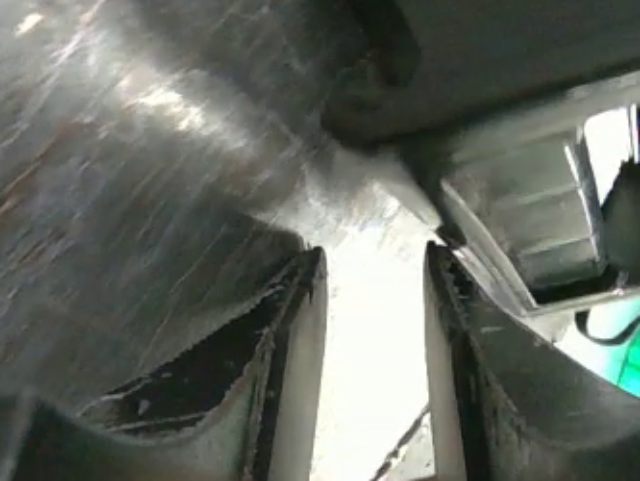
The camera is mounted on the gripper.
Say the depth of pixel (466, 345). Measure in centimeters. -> 9.5
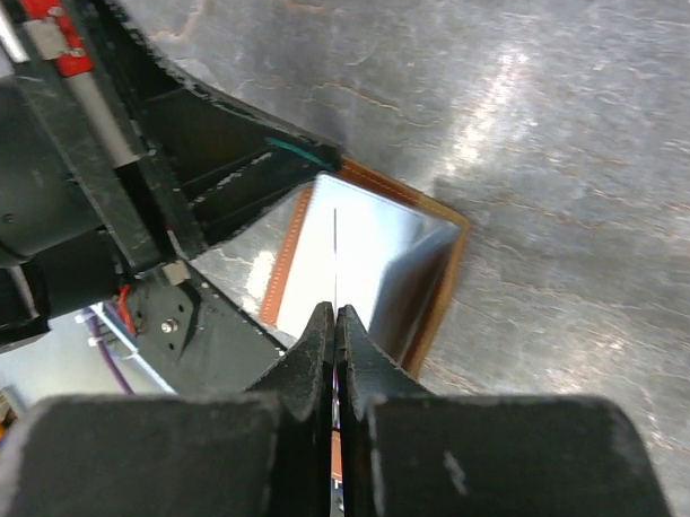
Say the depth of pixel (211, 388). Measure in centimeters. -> 32.9
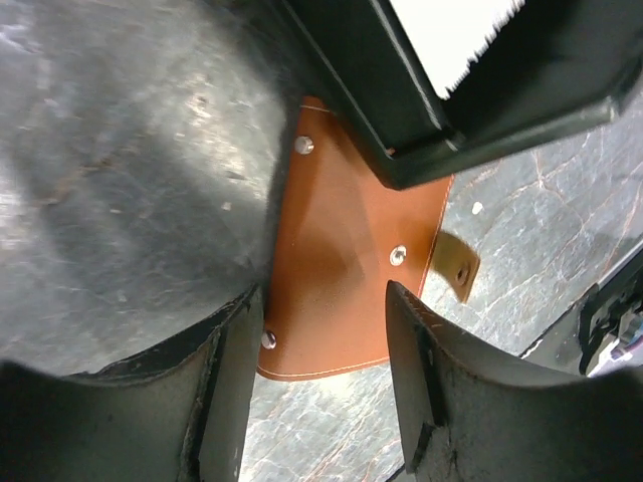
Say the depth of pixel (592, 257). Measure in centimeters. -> 31.2
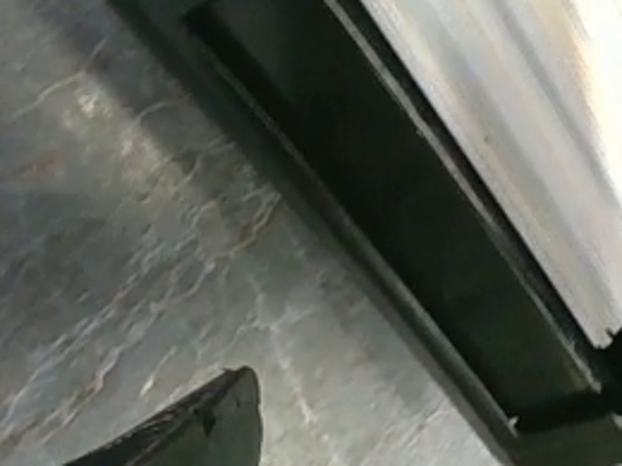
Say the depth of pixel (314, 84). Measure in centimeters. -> 12.9
